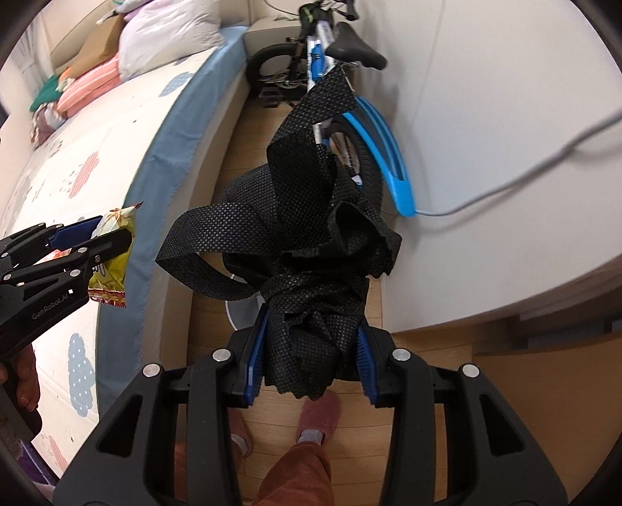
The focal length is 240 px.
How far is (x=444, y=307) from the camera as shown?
1.069ft

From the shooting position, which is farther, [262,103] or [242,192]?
[262,103]

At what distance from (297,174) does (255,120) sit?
1260 millimetres

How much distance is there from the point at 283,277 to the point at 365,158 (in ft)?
1.456

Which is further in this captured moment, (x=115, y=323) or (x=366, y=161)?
(x=366, y=161)

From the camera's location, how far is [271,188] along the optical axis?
0.096 meters

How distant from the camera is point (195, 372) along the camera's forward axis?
0.065 meters

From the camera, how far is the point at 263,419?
0.618m

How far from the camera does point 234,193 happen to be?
10.6cm

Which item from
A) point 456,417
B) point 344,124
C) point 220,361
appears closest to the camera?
point 456,417

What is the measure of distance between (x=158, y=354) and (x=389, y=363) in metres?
0.581

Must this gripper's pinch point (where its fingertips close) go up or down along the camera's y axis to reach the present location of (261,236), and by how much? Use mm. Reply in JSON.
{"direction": "up", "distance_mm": 42}

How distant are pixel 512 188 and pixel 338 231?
0.211 meters

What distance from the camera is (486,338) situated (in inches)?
26.00

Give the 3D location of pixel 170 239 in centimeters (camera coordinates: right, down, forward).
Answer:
(-6.6, -0.5, 9.9)

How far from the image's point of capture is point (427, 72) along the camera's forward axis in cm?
30.4

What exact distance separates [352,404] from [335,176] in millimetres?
748

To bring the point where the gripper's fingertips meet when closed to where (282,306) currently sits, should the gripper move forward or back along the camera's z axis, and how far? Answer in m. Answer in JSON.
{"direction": "back", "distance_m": 0.033}

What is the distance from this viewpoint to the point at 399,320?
0.560 meters

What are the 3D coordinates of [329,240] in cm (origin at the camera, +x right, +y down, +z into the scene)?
(0.7, -0.4, 9.4)

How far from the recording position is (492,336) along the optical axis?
66.0cm

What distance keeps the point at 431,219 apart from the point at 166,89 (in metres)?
0.802

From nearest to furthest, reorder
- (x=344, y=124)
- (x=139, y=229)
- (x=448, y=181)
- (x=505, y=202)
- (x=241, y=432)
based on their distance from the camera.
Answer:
(x=505, y=202) < (x=448, y=181) < (x=139, y=229) < (x=344, y=124) < (x=241, y=432)

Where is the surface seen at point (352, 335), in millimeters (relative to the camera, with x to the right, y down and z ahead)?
(17, 36, 95)

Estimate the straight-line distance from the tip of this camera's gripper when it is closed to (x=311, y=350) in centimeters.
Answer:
4.0

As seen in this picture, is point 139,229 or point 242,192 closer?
point 242,192

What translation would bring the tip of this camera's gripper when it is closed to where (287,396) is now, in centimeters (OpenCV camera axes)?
(-7.5, 41.9, 51.9)
